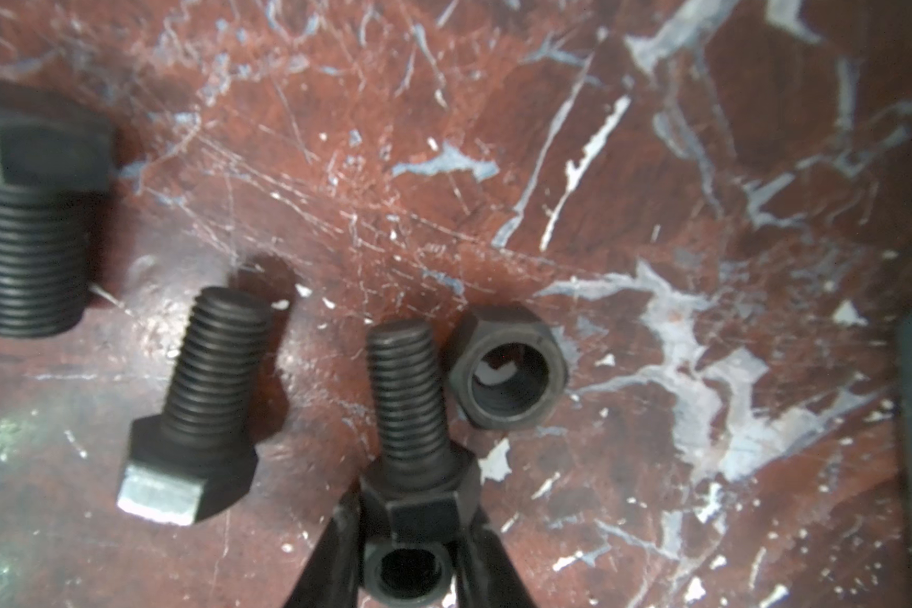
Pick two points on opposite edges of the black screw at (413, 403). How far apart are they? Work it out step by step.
True size ≈ 1.4 cm
Edges: (375, 410), (443, 399)
Apparent size = √((443 - 375)² + (410 - 399)²) = 69 px
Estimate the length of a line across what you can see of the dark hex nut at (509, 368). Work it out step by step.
True size ≈ 2.5 cm
Edges: (445, 368), (566, 368)
Apparent size = 566 - 445 = 121 px
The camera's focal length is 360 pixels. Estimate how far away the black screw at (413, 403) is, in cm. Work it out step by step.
Depth = focal length · true size / apparent size = 360 · 1.4 / 69 = 7.3 cm
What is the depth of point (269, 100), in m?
0.070
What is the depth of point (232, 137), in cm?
7.2
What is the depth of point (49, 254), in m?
0.063
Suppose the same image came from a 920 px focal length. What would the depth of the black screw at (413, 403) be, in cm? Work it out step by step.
Depth = focal length · true size / apparent size = 920 · 1.4 / 69 = 18.7 cm
